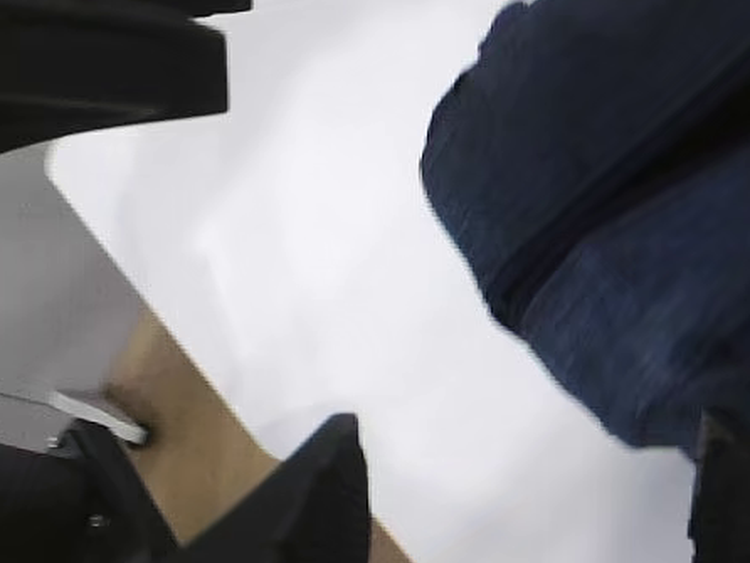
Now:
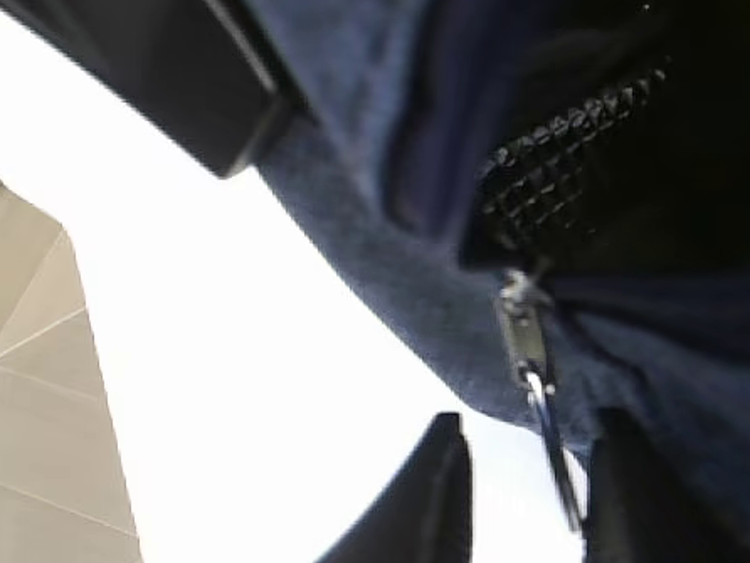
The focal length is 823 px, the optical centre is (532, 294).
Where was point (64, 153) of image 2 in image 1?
[296, 419]
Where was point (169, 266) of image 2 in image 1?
[398, 463]
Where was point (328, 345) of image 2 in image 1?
[519, 472]
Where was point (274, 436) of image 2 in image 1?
[513, 539]
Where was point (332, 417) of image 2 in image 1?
[541, 514]
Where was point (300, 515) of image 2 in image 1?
out of view
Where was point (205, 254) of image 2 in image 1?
[417, 446]
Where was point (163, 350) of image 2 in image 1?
[421, 516]
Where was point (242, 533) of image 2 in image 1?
out of view
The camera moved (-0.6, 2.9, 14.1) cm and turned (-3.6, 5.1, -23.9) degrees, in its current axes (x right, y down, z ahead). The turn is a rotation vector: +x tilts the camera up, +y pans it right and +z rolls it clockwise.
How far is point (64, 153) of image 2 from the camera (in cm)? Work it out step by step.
Match in image 1: (296, 419)
Lens distortion: small
Corrected for the turn = (296, 419) rotated by (3.6, -5.1, 23.9) degrees = (197, 247)
Shift in x = 197 - 64 = 133 px
Pixels from centre = 197 - 532 = -335 px
Depth = (focal length × move right - pixels from centre × move ahead) / shift = (823 × (-0.6) - (-335) × 14.1) / 133 = (-493.8 - (-4723.5)) / 133 = 4229.7 / 133 = 31.8 cm
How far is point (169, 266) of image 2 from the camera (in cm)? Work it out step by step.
Match in image 1: (398, 463)
Lens distortion: small
Corrected for the turn = (398, 463) rotated by (3.6, -5.1, 23.9) degrees = (277, 330)
Shift in x = 277 - 169 = 108 px
Pixels from centre = 277 - 532 = -255 px
Depth = (focal length × move right - pixels from centre × move ahead) / shift = (823 × (-0.6) - (-255) × 14.1) / 108 = (-493.8 - (-3595.5)) / 108 = 3101.7 / 108 = 28.7 cm
